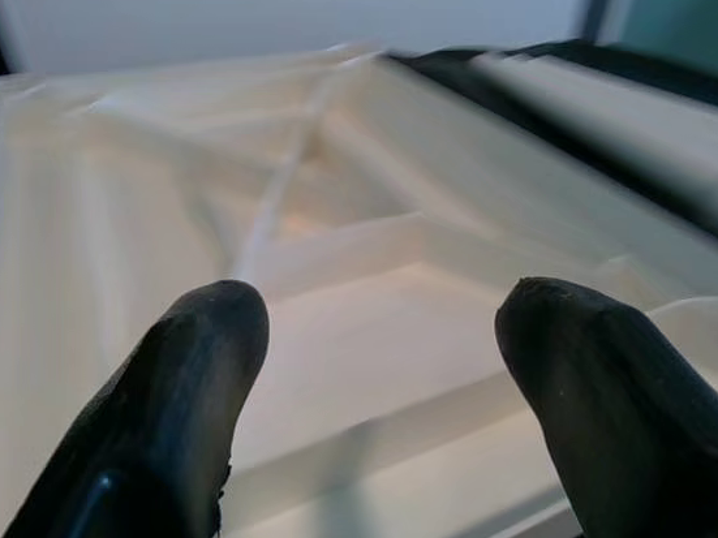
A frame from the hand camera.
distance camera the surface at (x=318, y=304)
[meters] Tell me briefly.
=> Estimated at 0.248 m.
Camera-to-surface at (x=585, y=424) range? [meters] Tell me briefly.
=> I'd estimate 0.074 m.
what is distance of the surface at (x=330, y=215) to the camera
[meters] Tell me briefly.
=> About 0.307 m.
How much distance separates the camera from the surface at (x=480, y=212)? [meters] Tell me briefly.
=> The surface at (x=480, y=212) sits about 0.313 m away.
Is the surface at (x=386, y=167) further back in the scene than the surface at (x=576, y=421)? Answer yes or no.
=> yes
